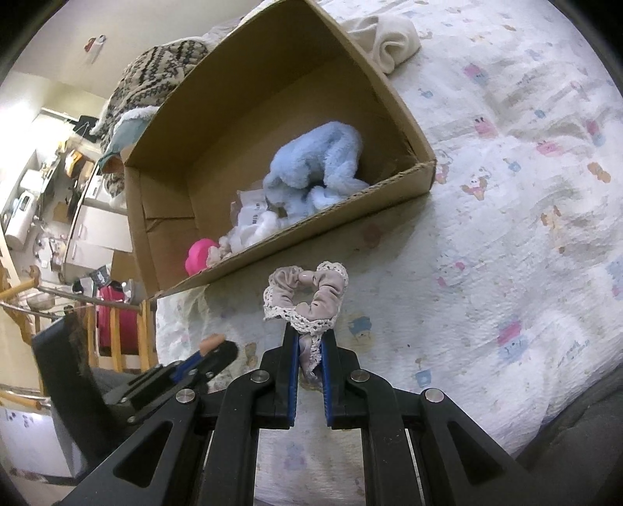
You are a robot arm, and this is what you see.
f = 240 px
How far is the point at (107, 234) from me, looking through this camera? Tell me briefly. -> About 190.1 cm from the camera.
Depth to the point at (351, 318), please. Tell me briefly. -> It's about 17.6 cm away.
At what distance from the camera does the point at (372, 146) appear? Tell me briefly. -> Approximately 18.3 cm.
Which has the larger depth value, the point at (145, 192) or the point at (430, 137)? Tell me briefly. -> I'd go with the point at (145, 192).
